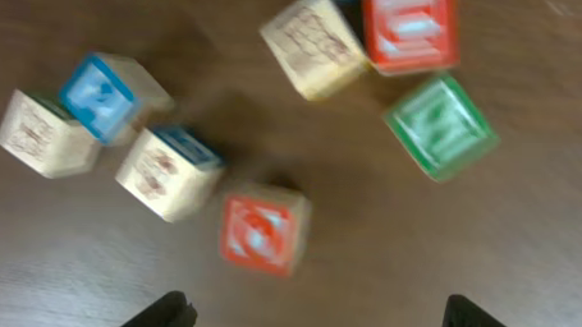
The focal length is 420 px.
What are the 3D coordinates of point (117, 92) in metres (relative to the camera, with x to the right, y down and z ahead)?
(-0.078, -0.032, 0.192)

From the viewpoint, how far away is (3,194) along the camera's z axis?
0.256 metres

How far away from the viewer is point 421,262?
196 mm

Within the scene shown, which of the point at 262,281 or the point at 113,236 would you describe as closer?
the point at 262,281

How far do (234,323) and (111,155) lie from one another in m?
0.114

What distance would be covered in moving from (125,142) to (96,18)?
0.219ft

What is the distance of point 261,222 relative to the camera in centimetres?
18.3

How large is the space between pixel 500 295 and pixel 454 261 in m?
0.026

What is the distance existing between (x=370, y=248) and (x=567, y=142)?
0.100 m

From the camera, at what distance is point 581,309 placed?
180mm

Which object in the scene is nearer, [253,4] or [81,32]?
[253,4]

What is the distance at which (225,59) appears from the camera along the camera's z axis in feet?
0.682

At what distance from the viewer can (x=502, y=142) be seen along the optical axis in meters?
0.180

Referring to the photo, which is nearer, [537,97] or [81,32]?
[537,97]

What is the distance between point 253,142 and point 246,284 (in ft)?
0.249

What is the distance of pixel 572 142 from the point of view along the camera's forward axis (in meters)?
0.173

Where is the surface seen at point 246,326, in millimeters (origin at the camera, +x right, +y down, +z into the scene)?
(-24, 88, 225)

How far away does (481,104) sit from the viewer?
7.09 inches

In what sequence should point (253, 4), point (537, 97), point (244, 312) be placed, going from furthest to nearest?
point (244, 312)
point (253, 4)
point (537, 97)

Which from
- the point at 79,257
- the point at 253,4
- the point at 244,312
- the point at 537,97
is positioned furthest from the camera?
the point at 79,257

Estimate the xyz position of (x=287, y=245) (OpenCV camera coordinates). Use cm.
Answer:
(-0.1, 3.6, 18.2)

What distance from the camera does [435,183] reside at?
19.0cm

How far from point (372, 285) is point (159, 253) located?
0.117 m
